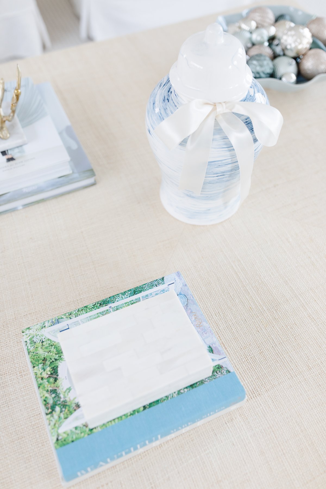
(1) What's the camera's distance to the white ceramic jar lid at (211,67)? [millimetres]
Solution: 795 millimeters
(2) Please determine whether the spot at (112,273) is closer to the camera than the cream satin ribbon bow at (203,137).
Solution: No
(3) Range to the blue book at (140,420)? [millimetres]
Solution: 778 millimeters
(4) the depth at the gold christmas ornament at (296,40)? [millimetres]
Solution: 1201 millimeters
